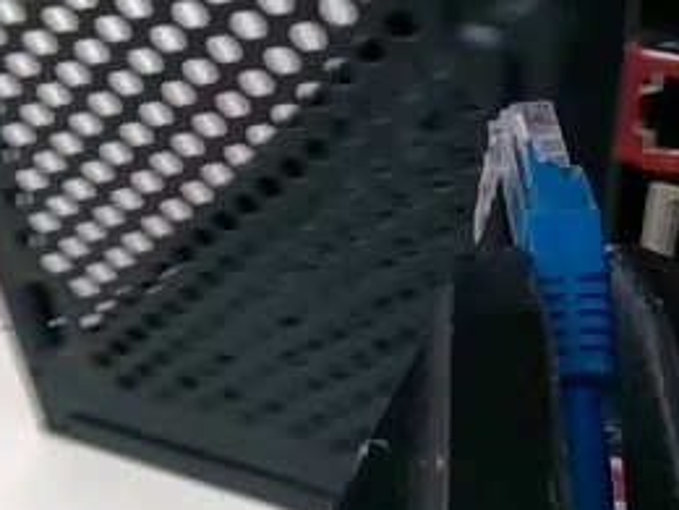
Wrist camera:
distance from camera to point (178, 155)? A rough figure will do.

about 18cm

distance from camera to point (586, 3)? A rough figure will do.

about 13cm

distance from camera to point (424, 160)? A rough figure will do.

about 16cm

